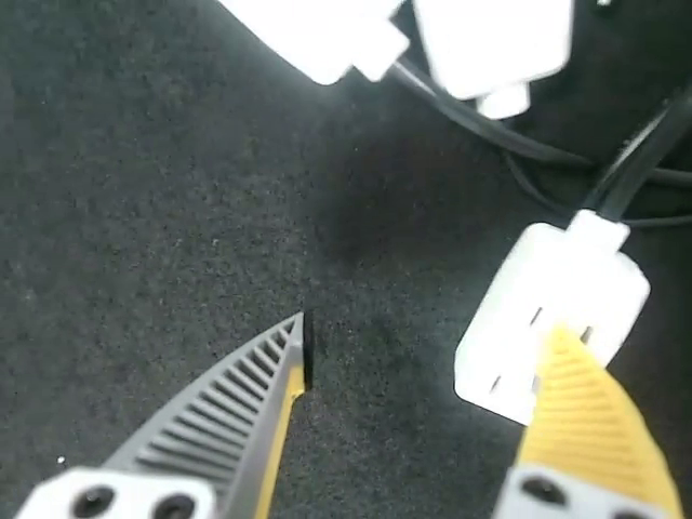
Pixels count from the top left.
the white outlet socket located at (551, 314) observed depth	11.7 centimeters
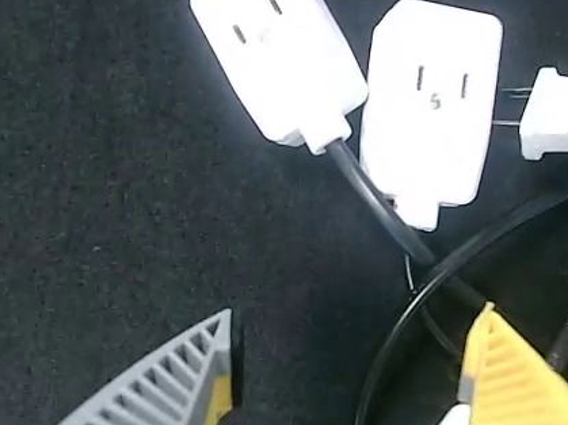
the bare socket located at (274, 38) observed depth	15.9 centimeters
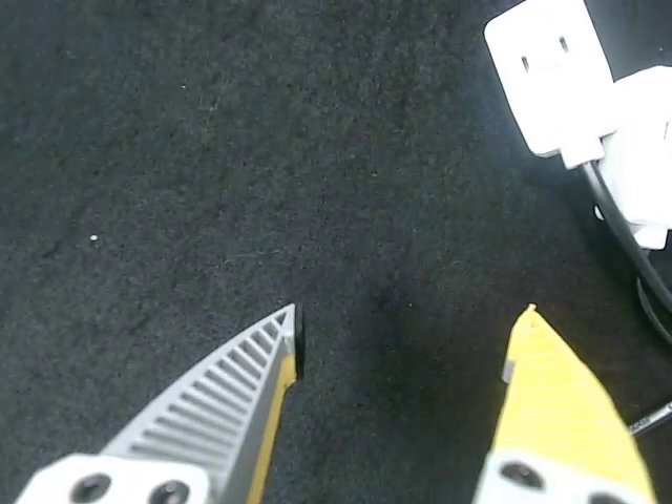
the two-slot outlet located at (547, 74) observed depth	15.4 centimeters
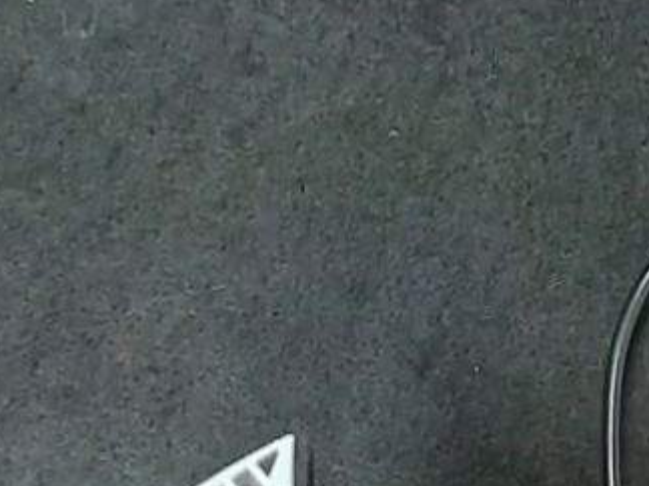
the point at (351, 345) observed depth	16.7 centimeters
